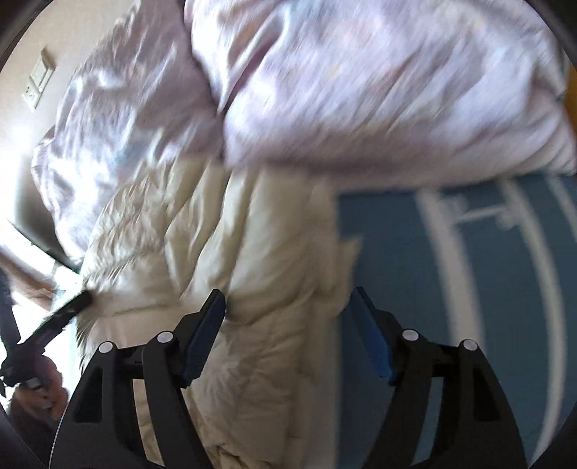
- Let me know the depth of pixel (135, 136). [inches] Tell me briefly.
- Pixel (135, 136) is at a depth of 10.0 inches.
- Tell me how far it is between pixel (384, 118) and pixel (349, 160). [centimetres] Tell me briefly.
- The vector from pixel (384, 118) to pixel (349, 160) has a length of 6.7 centimetres.
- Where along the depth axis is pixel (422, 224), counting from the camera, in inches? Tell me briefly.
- Pixel (422, 224) is at a depth of 8.7 inches.
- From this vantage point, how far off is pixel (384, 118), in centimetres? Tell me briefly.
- The range from the camera to pixel (384, 118) is 19.0 centimetres.
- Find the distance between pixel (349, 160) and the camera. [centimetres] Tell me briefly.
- Relative to the camera, pixel (349, 160) sits at a depth of 24.1 centimetres.
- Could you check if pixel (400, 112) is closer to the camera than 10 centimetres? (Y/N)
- N
